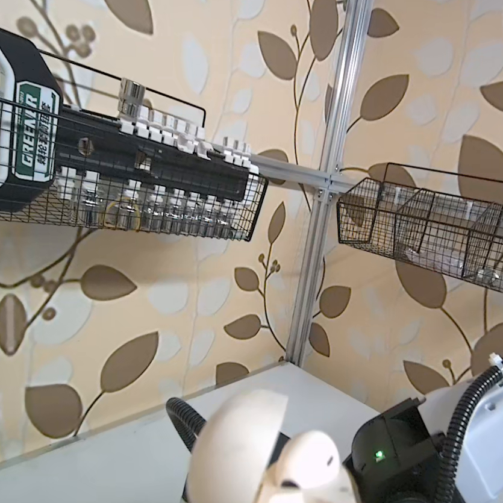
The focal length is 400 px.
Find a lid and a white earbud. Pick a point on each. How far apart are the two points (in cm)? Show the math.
Lid: at (218, 502), depth ≈ 7.7 cm
White earbud: at (310, 457), depth ≈ 8.7 cm
Gap in the image plane ≈ 1.8 cm
Depth gap = 8.7 - 7.7 = 1.0 cm
Distance = sqrt(gap in the image plane^2 + depth gap^2) = sqrt(1.8^2 + 1.0^2) = 2.1 cm
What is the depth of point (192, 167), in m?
0.456
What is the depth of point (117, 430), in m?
0.625
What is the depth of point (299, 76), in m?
0.779
